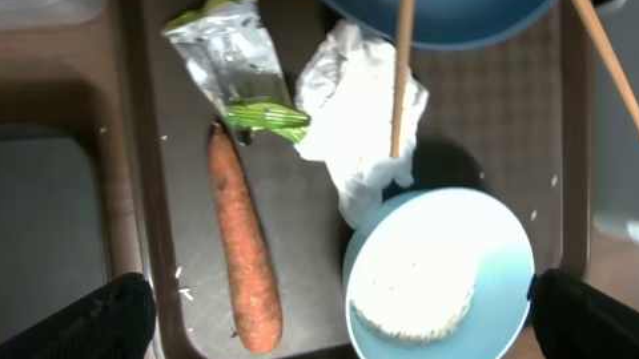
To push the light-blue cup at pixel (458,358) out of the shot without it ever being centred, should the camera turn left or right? Left.
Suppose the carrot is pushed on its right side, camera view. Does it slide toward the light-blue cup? No.
